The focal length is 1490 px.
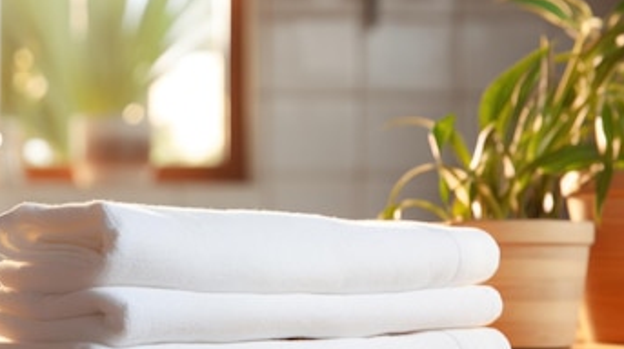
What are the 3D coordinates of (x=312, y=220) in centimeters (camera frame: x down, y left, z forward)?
(2, 0, 77)

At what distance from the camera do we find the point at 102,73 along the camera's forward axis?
10.1 ft

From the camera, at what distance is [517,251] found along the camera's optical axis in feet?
3.47

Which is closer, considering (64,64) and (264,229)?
(264,229)

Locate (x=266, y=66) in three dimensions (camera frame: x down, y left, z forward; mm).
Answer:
(-217, 91, 2991)

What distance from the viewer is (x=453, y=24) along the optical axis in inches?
120

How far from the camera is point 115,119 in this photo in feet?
9.49

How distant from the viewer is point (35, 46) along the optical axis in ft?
10.0

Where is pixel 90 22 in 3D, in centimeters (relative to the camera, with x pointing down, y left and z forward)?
(-32, 46, 308)

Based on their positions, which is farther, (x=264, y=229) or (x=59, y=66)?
(x=59, y=66)

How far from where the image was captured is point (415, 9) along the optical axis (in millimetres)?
3040

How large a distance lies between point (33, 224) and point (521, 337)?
1.48 ft

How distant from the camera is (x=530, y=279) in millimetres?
1057

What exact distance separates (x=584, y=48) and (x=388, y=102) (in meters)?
1.90

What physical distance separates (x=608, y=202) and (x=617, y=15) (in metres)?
0.14

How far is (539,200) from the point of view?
1.13 meters

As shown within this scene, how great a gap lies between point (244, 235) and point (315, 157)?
2276 millimetres

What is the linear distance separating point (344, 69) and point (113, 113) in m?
0.48

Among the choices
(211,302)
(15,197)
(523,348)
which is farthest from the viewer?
(15,197)

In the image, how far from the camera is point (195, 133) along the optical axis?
3.10m

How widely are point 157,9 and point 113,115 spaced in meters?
0.28

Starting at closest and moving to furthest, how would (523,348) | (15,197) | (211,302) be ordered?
(211,302) < (523,348) < (15,197)

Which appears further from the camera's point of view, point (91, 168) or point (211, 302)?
point (91, 168)
